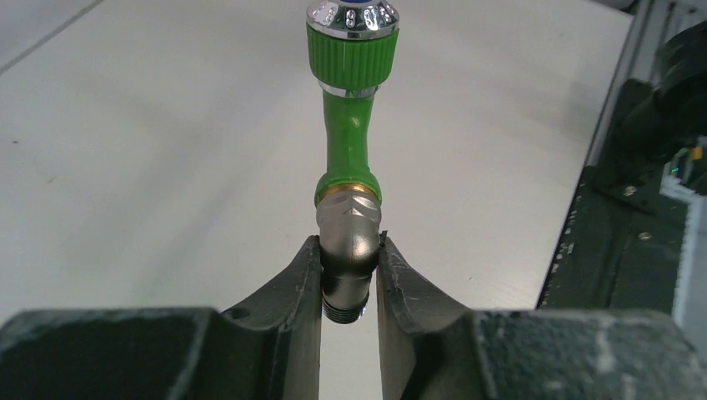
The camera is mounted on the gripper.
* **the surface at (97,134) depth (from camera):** 43.1 cm
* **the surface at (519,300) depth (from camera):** 36.2 cm
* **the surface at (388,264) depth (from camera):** 11.0 cm
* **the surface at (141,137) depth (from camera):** 43.1 cm
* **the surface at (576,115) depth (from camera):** 46.8 cm
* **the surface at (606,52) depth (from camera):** 52.1 cm
